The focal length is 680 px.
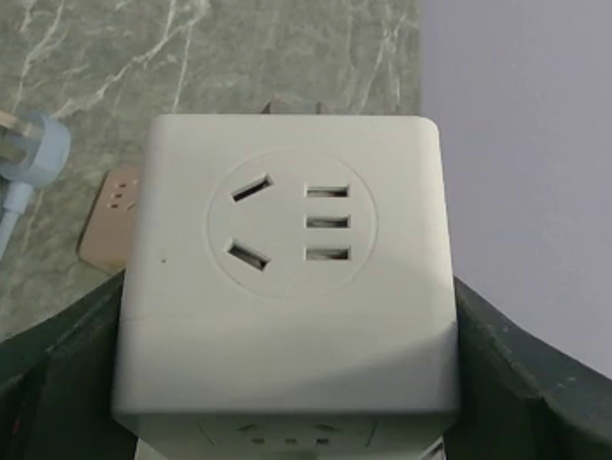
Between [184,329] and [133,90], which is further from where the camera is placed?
[133,90]

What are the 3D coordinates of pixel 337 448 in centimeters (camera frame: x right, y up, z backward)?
(0.6, -4.3, -13.5)

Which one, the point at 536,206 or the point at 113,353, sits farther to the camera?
the point at 536,206

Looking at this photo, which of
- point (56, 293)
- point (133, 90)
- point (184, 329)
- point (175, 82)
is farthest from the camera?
point (175, 82)

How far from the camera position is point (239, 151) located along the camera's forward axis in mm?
128

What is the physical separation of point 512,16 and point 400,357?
710mm

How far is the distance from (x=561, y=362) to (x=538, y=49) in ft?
2.302

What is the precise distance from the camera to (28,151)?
1.086 feet

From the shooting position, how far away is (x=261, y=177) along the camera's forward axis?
12.5 cm

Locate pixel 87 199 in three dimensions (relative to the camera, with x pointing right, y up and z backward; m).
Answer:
(-0.126, 0.018, -0.392)

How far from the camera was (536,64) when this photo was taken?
726mm

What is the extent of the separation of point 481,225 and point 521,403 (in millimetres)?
710

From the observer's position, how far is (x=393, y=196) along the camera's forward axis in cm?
12.4

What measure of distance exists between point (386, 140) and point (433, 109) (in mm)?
689

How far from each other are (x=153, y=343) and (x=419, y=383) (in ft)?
0.144

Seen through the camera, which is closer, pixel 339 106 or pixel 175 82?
pixel 175 82

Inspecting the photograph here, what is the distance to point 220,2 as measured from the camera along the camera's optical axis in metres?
0.485

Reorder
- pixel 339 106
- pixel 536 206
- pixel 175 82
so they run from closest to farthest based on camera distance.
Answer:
pixel 175 82
pixel 339 106
pixel 536 206

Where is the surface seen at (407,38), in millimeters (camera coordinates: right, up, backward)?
(113, 214, -746)

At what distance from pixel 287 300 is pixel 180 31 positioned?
1.232 feet

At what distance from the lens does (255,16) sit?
0.518m

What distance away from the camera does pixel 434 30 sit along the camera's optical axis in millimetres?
786

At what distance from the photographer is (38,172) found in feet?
1.090
